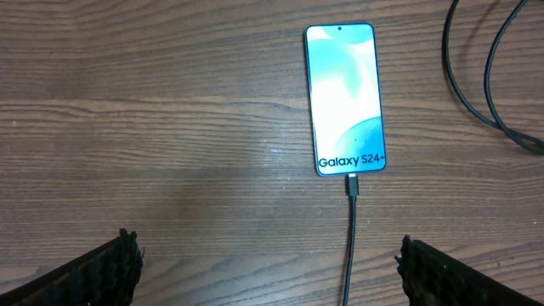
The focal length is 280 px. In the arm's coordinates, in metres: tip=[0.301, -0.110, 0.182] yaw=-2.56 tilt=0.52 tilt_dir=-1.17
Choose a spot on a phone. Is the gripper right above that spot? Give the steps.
Phone: pixel (341, 46)
Spot straight below the gripper: (252, 196)
Offset right in the image ≈ 0.092 m
Offset up in the image ≈ 0.158 m
Image right, in the arm's axes = (cos(yaw), sin(yaw)) = (cos(-2.56), sin(-2.56)) = (-0.836, -0.549)
Image up, in the arm's axes = (-sin(yaw), cos(yaw)) = (0.549, -0.836)
Move = offset right × image right + offset up × image up = 0.092 × (-0.836, -0.549) + 0.158 × (0.549, -0.836) = (0.010, -0.183) m
New position = tip + move = (0.301, -0.110) + (0.010, -0.183) = (0.311, -0.293) m
Distance to move = √(0.010² + (-0.183)²) = 0.183 m
Lined up (within 0.02 m)? 0.183 ≥ 0.02, so no
